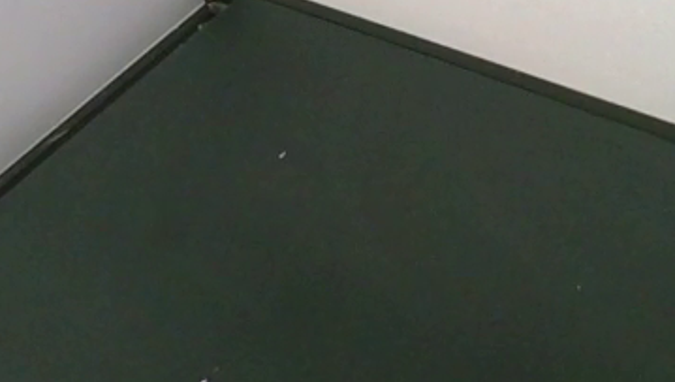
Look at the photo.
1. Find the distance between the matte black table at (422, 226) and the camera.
0.65 m.
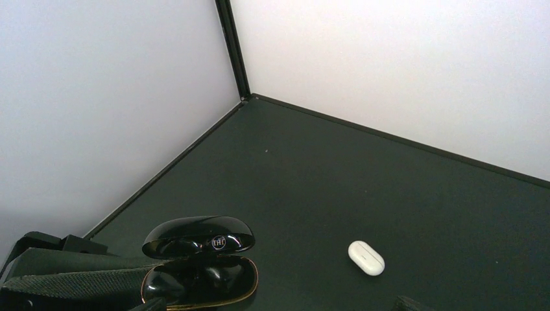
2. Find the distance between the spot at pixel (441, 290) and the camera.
0.45 m.
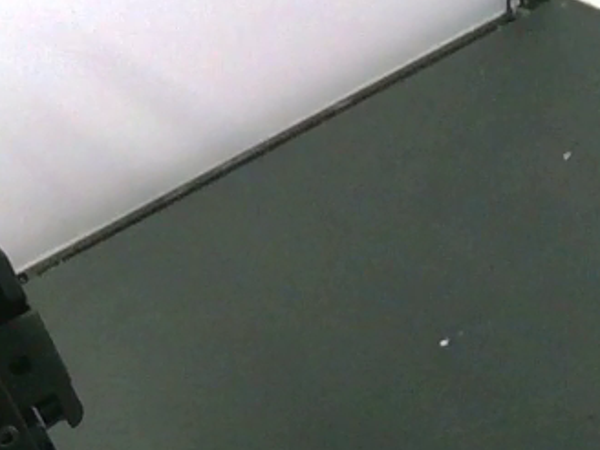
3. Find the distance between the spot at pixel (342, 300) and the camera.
0.61 m.
